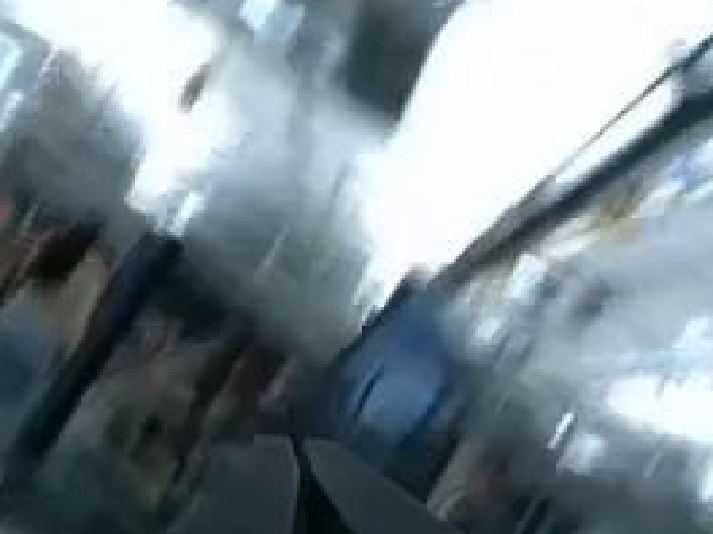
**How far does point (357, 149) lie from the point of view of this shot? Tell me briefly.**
Approximately 3.91 meters.

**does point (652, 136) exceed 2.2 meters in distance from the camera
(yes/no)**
yes

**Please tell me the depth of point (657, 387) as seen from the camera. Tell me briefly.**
3.83 meters from the camera.

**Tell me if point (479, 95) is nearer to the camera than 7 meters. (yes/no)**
yes

